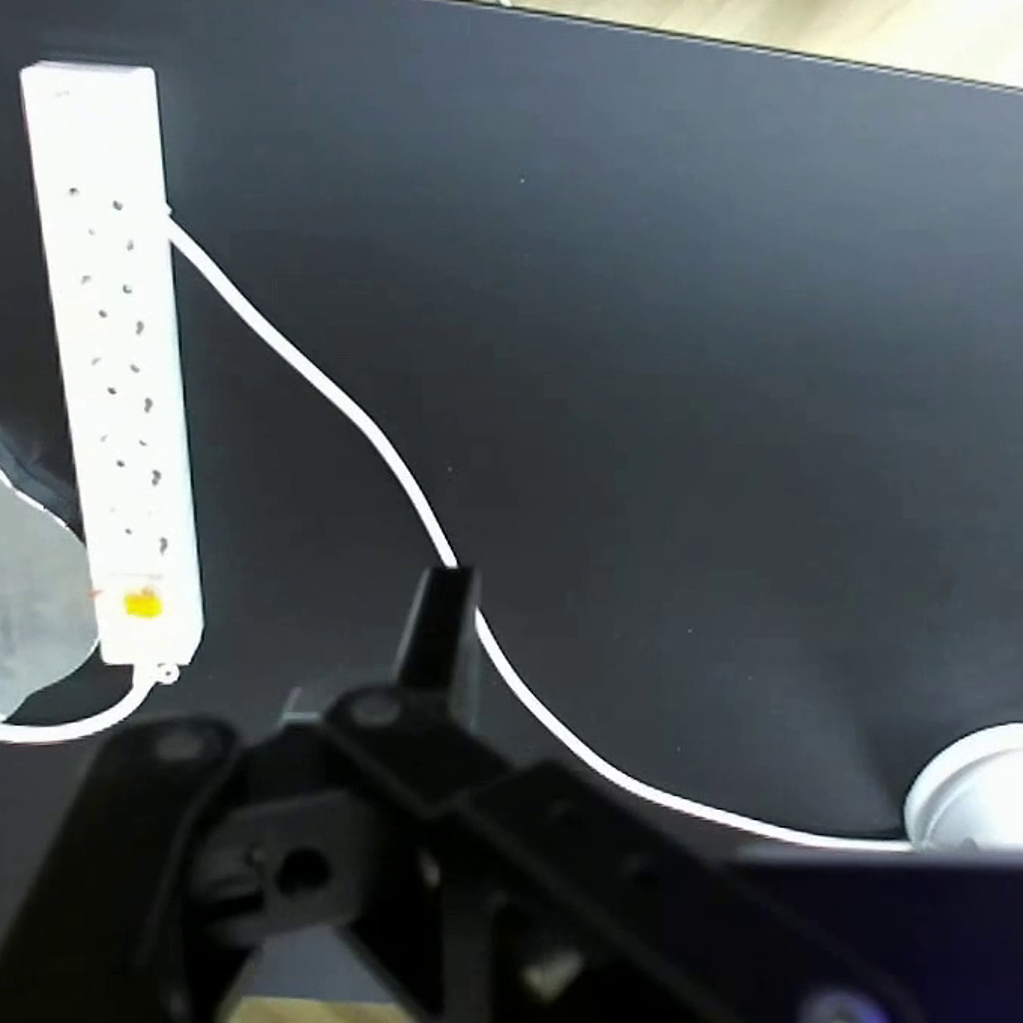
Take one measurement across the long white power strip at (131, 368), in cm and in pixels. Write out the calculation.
True size ≈ 6.0 cm
Edges: (62, 376), (180, 363)
Size in the image = √((180 - 62)² + (376 - 363)²) = 119 px
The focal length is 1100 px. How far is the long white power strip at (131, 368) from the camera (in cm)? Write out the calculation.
Depth = focal length · true size / size in the image = 1100 · 6.0 / 119 = 55.5 cm
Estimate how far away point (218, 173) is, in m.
0.57
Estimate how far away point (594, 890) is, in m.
0.08
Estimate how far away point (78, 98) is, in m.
0.55
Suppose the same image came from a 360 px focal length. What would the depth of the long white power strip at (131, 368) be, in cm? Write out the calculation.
Depth = focal length · true size / size in the image = 360 · 6.0 / 119 = 18.2 cm
